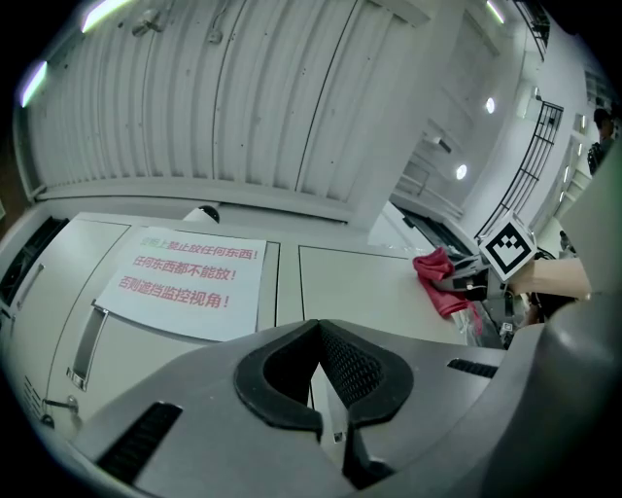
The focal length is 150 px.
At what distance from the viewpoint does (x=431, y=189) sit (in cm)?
331.3

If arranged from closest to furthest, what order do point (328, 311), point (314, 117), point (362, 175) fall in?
1. point (328, 311)
2. point (314, 117)
3. point (362, 175)

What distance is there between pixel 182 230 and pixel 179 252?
54mm

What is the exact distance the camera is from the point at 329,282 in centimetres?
20.6

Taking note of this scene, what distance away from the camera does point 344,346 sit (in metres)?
0.074

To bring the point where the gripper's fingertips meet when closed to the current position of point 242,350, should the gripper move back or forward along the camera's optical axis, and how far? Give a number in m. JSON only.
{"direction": "back", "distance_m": 0.051}

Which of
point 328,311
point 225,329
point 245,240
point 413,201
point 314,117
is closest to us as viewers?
point 225,329

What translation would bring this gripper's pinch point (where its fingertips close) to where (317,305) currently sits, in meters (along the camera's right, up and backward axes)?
(-0.005, -0.018, -0.063)

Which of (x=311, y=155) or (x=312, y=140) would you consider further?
(x=311, y=155)

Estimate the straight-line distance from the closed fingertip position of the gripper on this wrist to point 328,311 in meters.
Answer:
0.066

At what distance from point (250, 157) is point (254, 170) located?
0.116 m

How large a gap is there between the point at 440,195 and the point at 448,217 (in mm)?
702

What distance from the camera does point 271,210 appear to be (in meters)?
1.167

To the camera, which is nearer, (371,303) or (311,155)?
(371,303)

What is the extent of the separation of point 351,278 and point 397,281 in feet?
0.331

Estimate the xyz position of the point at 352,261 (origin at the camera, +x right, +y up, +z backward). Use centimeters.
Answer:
(6.6, -2.4, -25.4)

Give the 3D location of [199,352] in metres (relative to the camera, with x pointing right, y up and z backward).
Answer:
(-0.056, -0.051, -0.051)

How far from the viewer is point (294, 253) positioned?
228 mm

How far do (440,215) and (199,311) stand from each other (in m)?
5.123

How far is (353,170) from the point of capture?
45.72 inches

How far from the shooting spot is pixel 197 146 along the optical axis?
33.21 inches

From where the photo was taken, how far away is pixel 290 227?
1071mm

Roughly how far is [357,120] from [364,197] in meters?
0.623

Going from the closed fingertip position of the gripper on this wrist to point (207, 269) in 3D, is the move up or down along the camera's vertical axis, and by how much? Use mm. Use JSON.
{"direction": "up", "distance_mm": 25}

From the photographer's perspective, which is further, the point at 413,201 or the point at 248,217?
the point at 413,201

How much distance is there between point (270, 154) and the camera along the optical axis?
3.331 ft

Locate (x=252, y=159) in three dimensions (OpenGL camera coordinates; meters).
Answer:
(-0.506, 0.715, -1.022)
